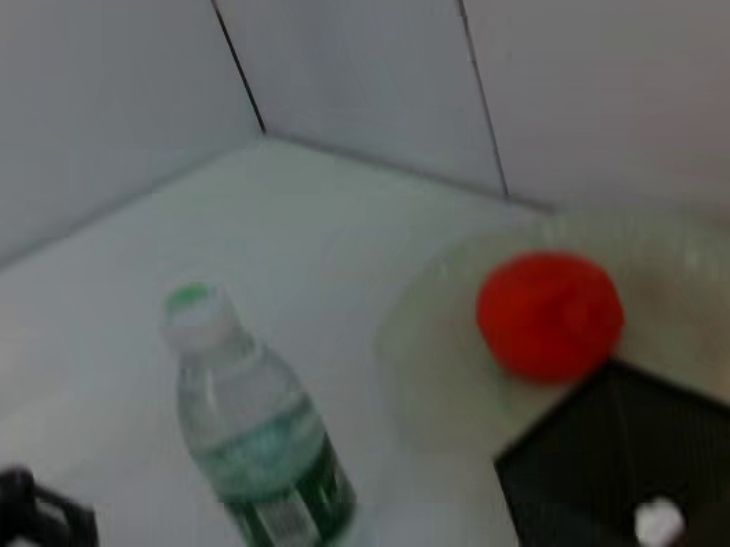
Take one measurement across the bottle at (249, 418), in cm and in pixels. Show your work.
Real size ≈ 5.9 cm
Edges: (190, 454), (302, 387)
Size in pixels = √((302 - 190)² + (454 - 387)²) = 131 px
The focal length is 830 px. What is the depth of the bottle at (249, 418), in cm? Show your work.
Depth = focal length · real size / size in pixels = 830 · 5.9 / 131 = 37.4 cm
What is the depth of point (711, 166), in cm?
52.5
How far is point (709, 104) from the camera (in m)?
0.50
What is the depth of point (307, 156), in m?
0.97
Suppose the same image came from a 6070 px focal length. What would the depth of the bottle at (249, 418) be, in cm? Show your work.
Depth = focal length · real size / size in pixels = 6070 · 5.9 / 131 = 273.4 cm
